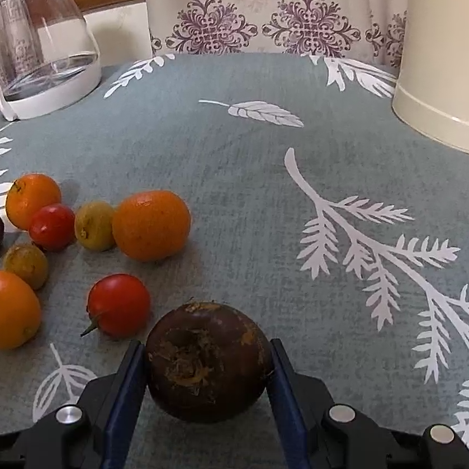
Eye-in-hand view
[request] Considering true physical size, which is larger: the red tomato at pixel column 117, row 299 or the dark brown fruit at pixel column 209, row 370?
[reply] The dark brown fruit.
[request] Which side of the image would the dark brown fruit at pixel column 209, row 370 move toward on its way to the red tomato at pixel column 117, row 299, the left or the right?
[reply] Left.
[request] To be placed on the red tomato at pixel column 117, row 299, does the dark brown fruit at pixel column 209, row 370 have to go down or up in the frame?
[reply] Up.
